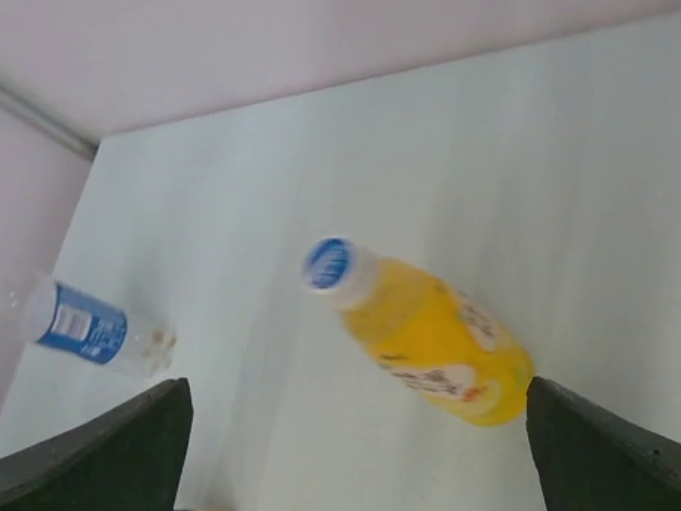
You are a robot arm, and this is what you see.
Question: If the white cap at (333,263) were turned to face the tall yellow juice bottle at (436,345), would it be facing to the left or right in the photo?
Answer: Right.

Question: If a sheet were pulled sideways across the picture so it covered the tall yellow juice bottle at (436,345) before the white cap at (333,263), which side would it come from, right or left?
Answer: Right.

